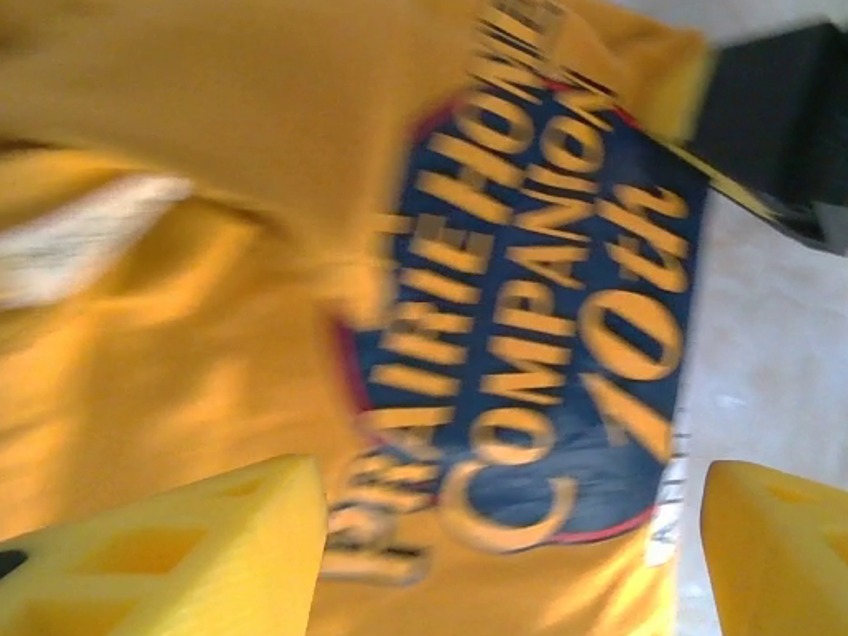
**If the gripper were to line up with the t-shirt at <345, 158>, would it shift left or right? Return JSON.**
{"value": "left"}

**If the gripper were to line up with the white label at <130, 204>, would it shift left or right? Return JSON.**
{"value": "left"}

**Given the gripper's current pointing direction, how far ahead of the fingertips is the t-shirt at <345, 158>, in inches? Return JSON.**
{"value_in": 4.6}

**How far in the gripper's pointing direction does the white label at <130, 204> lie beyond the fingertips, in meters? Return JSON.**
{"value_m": 0.092}

